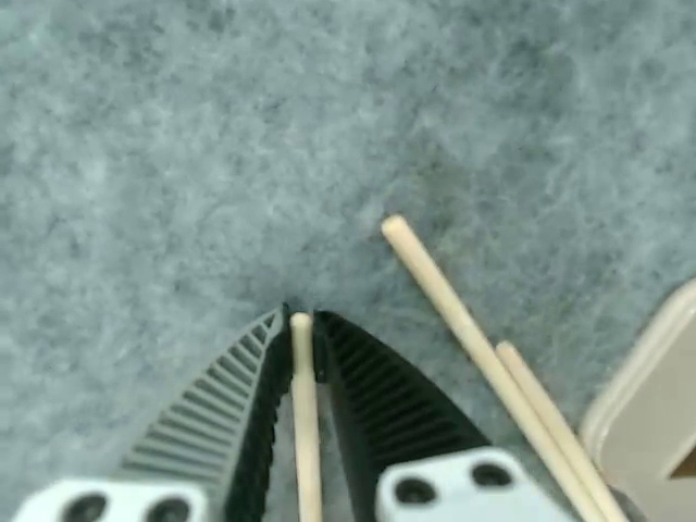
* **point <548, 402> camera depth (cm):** 14.3
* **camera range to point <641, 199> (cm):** 13.4
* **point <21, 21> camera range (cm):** 10.7
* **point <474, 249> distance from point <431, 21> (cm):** 5.8
